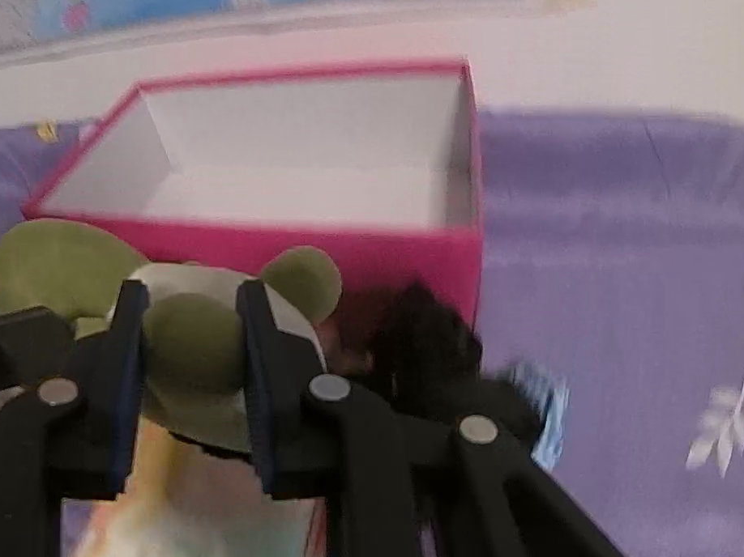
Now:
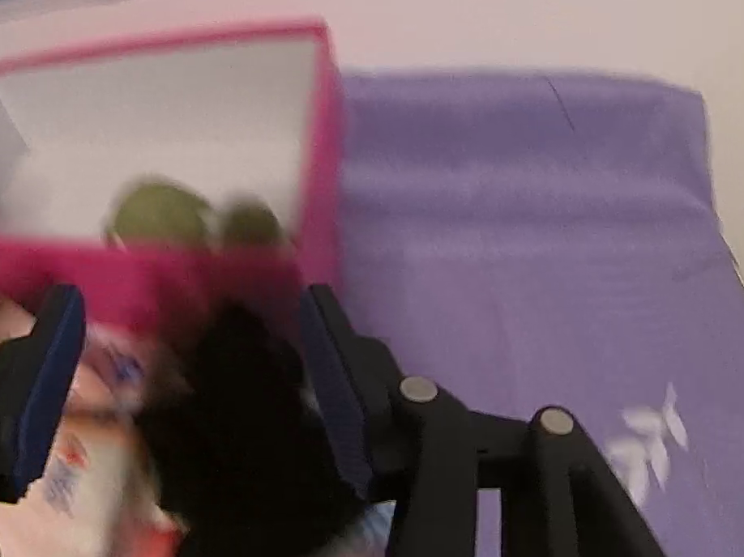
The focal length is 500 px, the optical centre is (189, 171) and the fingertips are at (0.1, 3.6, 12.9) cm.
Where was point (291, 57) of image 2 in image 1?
[437, 92]
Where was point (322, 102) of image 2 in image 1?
[467, 131]
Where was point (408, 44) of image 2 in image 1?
[527, 86]
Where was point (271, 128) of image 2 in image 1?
[413, 156]
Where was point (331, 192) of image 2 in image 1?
[478, 203]
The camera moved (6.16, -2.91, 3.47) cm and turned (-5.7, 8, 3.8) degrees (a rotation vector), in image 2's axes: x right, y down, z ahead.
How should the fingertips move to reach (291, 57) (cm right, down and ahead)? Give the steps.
In image 1: (437, 92)
Lens distortion: too large to triangulate
Depth by eye ≈ 30.6 cm
Right of the camera ≈ 6.5 cm
Down from the camera ≈ -7.2 cm
From the fingertips = (right, down, depth) - fingertips = (6.5, -7.2, 30.6) - (0.1, 3.6, 12.9) = (6.4, -10.8, 17.7) cm
Would the fingertips close on that exact spot? no
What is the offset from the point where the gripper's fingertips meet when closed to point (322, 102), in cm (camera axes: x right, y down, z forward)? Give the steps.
In image 1: (467, 131)
Lens distortion: too large to triangulate
Depth by eye ≈ 23.6 cm
Right of the camera ≈ 6.5 cm
Down from the camera ≈ -3.3 cm
From the fingertips = (right, down, depth) - fingertips = (6.5, -3.3, 23.6) - (0.1, 3.6, 12.9) = (6.4, -6.9, 10.7) cm
Would the fingertips close on that exact spot? no
